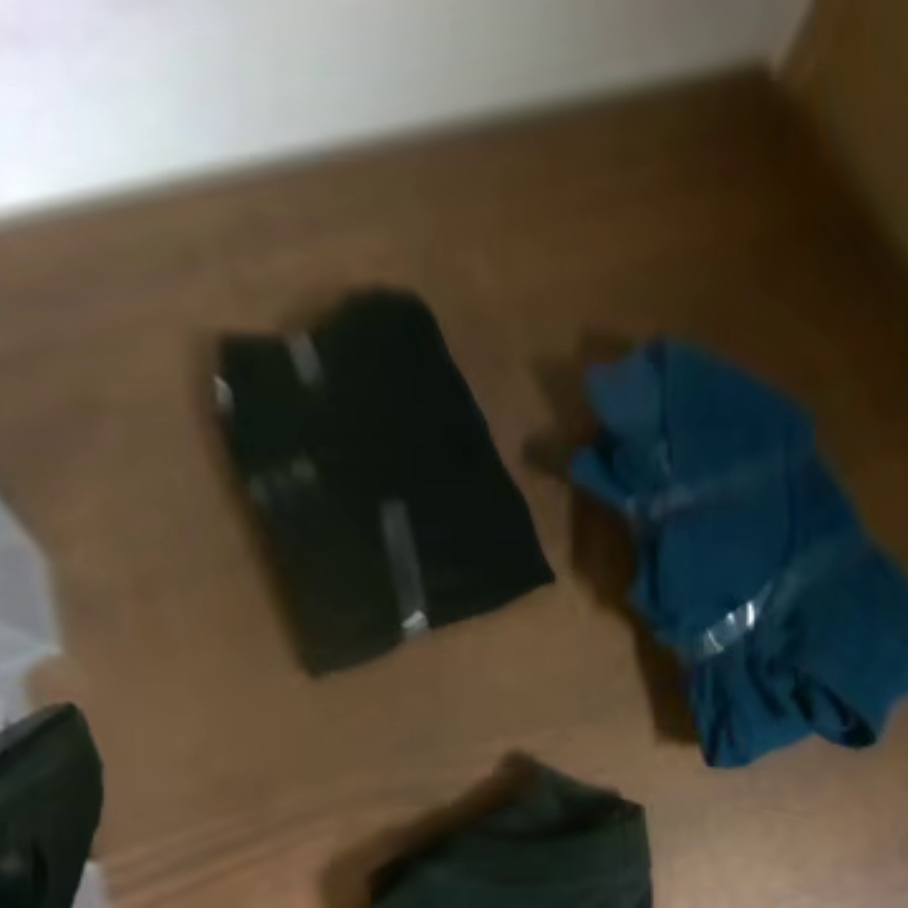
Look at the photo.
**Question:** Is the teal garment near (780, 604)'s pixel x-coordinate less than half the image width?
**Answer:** no

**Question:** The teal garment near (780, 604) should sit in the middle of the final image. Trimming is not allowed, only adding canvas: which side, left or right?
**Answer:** right

